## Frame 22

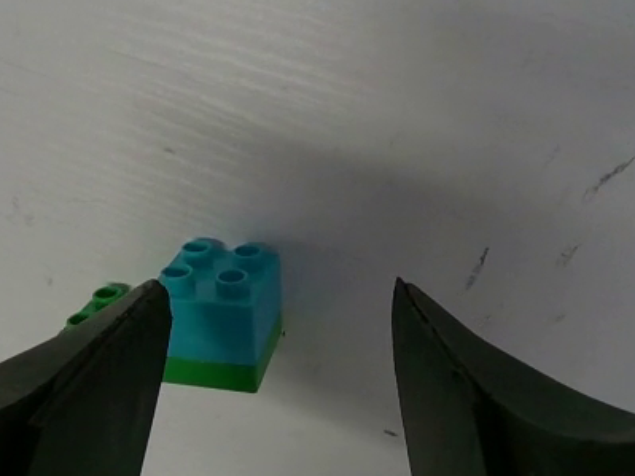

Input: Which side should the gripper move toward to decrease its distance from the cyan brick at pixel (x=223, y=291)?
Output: left
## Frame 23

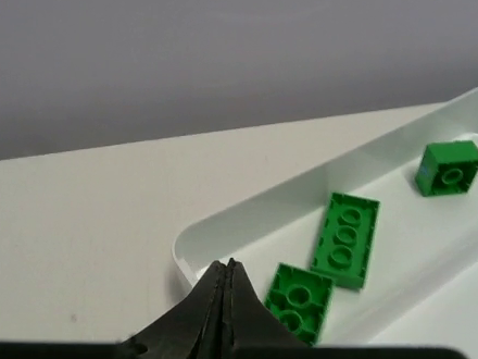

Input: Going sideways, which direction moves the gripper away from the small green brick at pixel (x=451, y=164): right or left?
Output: left
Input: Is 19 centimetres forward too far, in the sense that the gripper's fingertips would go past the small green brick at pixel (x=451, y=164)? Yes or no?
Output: yes
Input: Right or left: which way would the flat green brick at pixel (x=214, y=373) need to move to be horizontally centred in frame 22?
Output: right
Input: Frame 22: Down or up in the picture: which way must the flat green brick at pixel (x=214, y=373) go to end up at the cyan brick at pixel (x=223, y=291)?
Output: up
